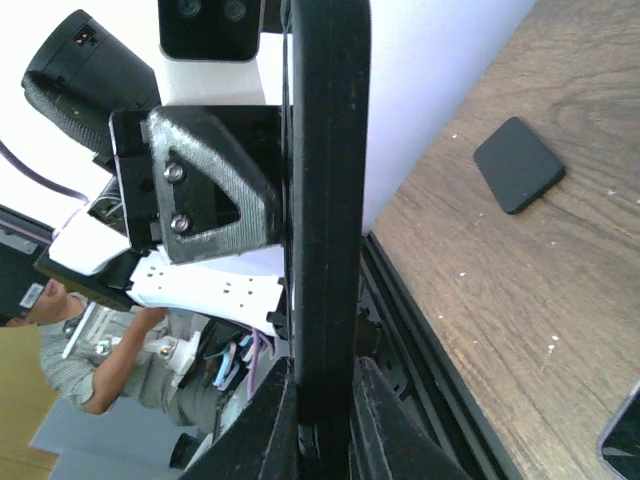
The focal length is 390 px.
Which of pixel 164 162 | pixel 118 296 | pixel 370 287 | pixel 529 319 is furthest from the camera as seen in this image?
pixel 370 287

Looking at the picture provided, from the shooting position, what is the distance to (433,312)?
0.460 meters

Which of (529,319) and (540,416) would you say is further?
(529,319)

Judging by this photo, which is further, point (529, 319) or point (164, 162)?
point (529, 319)

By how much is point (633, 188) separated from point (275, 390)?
0.371 meters

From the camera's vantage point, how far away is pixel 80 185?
684mm

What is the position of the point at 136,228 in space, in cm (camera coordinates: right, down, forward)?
(-8.2, -0.5, 17.6)

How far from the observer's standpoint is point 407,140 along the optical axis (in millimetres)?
717

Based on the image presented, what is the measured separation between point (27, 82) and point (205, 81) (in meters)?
0.108

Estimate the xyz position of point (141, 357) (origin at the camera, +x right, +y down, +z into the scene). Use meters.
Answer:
(-0.618, 0.412, 1.356)

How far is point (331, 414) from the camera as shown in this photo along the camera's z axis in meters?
0.078

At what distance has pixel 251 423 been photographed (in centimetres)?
6.3

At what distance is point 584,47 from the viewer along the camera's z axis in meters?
0.448

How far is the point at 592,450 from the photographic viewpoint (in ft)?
0.854

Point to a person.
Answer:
(85, 350)

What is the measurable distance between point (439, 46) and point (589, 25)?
240 millimetres

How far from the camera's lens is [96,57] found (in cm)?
20.6

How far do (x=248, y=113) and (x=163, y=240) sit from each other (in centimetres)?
6.8
